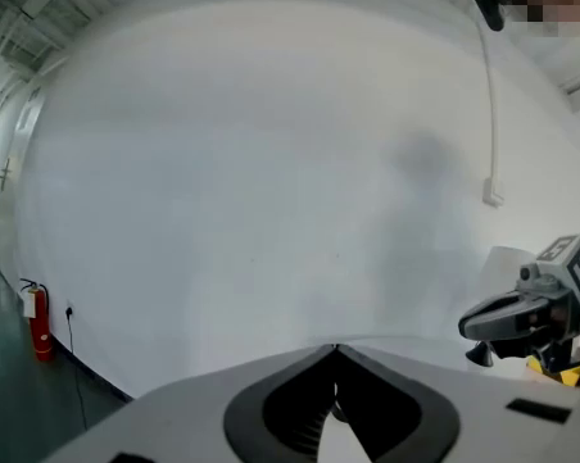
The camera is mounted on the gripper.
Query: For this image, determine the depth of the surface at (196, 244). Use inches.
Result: About 24.1 in.
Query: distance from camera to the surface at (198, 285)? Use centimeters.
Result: About 60.5 cm.
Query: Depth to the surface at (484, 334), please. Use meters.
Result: About 0.115 m.
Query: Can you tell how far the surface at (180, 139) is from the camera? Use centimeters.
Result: About 64.0 cm.
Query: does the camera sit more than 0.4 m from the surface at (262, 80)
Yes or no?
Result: Yes.
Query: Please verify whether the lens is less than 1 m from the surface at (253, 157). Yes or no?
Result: Yes.
